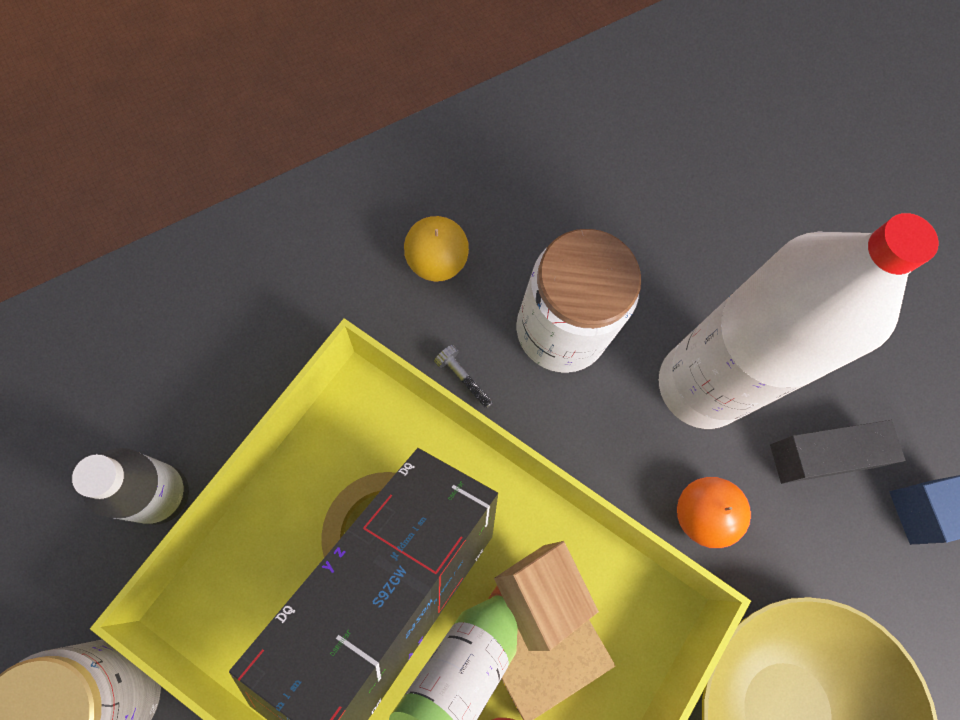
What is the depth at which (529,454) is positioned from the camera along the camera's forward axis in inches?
22.69

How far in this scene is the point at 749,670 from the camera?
1.984ft

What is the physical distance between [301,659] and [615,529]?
289mm

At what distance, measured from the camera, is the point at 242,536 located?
2.010ft

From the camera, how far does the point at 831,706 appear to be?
1.974 feet

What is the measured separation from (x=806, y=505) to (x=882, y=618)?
0.114 meters

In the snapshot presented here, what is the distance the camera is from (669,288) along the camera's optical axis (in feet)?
2.329

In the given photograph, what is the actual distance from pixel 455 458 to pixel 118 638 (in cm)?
29.7

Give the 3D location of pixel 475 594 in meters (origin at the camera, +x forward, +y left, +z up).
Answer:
(0.611, 0.004, -0.203)

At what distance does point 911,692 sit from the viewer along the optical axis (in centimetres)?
56.9

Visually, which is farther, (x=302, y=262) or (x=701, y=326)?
(x=302, y=262)

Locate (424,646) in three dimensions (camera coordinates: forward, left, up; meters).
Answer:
(0.596, 0.047, -0.242)

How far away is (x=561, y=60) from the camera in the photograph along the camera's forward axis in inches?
30.78

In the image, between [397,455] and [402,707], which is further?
[397,455]

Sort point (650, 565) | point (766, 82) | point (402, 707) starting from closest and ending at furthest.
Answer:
point (402, 707) < point (650, 565) < point (766, 82)

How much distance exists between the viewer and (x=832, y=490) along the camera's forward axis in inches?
26.00

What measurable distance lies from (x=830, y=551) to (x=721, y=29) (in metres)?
0.578

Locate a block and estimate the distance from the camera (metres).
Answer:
[930, 510], 0.614 metres
